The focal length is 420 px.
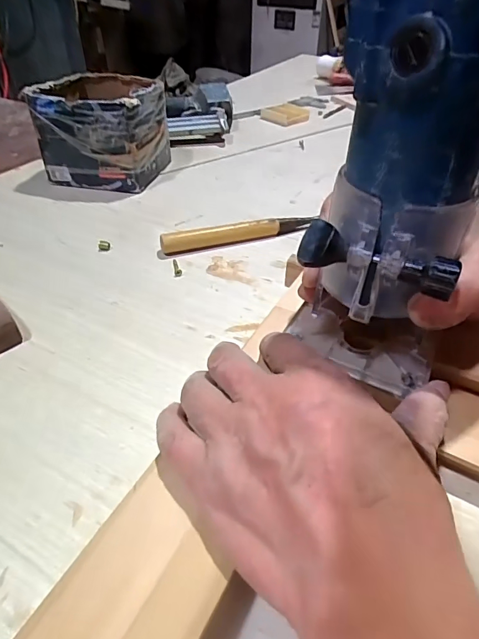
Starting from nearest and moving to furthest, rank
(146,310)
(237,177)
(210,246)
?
1. (146,310)
2. (210,246)
3. (237,177)

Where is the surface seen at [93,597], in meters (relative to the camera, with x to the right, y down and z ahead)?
(-0.058, 0.110, 0.166)

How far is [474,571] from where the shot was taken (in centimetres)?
21.8

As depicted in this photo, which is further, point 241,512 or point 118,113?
point 118,113

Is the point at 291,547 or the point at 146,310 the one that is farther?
the point at 146,310

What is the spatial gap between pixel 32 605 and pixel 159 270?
288 mm

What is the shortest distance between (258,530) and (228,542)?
0.016 meters

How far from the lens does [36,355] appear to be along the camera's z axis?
0.328 m

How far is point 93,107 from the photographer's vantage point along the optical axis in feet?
1.591

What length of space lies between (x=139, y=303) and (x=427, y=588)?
0.307 m

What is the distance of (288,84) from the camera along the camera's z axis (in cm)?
106.0

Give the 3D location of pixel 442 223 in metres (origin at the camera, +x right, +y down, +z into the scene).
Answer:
(0.095, -0.045, 0.195)

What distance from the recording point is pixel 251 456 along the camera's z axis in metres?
0.175

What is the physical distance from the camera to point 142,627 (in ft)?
0.526

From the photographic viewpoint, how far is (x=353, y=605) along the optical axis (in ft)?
0.438

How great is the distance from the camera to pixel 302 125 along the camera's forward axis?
78.2 cm

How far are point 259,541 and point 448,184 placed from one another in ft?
0.555

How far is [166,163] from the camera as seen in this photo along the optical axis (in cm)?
62.0

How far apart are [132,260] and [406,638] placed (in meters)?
0.380

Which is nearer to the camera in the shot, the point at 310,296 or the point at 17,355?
the point at 310,296

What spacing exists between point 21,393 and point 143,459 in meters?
0.109

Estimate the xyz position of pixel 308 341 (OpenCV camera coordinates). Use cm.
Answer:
(4.4, 1.4, 26.4)

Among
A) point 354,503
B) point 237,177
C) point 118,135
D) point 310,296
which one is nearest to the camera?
point 354,503
